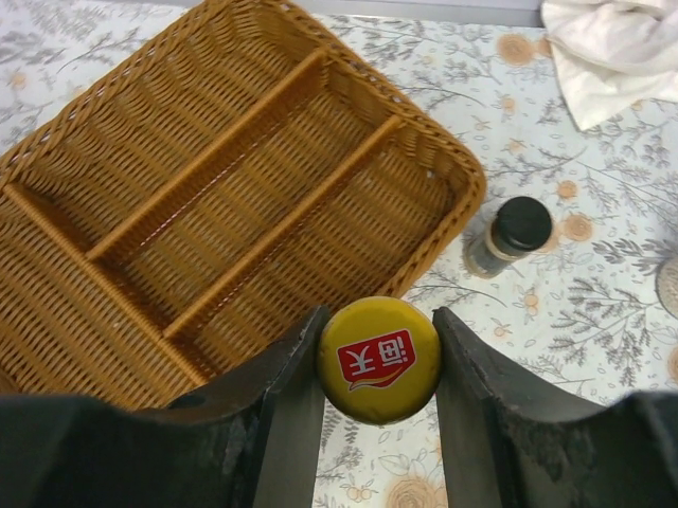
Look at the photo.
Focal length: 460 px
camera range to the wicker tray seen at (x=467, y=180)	37.1 centimetres
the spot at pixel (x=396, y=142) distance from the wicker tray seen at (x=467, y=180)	8.5 centimetres
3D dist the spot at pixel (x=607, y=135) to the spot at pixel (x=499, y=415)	48.0 centimetres
